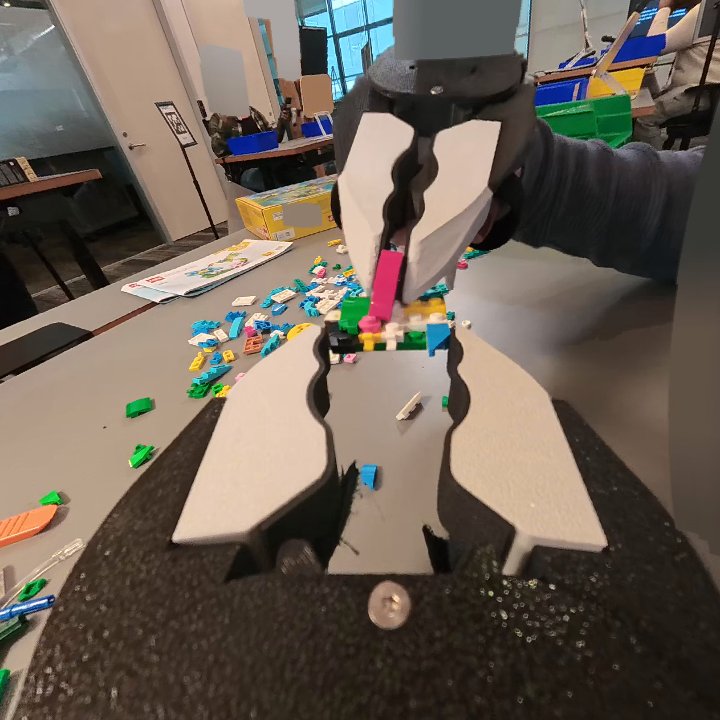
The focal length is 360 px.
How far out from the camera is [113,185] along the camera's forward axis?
3.54 m

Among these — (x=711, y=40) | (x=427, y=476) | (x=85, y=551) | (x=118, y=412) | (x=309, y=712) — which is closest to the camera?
(x=309, y=712)

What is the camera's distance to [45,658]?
0.169 feet

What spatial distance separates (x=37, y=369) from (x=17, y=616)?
0.30m

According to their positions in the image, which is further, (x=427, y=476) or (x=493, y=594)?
(x=427, y=476)

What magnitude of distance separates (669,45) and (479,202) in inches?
129.04

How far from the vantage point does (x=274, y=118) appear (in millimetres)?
4759

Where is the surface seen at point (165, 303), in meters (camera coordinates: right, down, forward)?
(-0.245, -0.073, 0.483)

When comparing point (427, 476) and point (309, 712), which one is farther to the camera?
point (427, 476)

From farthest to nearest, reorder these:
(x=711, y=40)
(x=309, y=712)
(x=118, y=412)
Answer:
(x=711, y=40) → (x=118, y=412) → (x=309, y=712)

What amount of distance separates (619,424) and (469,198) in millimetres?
158

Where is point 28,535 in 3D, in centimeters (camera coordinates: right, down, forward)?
(-18.0, 9.7, 21.5)

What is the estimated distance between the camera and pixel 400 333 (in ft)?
0.41

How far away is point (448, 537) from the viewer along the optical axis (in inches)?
6.51

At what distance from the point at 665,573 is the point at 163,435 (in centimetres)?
28.4

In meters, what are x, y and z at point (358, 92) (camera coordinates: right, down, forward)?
(0.001, -0.131, 0.174)

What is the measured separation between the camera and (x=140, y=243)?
382.1 cm

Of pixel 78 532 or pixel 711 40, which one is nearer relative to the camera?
pixel 78 532

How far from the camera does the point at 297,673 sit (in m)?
0.04

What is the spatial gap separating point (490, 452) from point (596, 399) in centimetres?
18.2

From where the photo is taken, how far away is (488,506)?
0.07m

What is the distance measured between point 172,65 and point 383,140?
15.963ft

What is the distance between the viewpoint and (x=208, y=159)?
4.07 meters
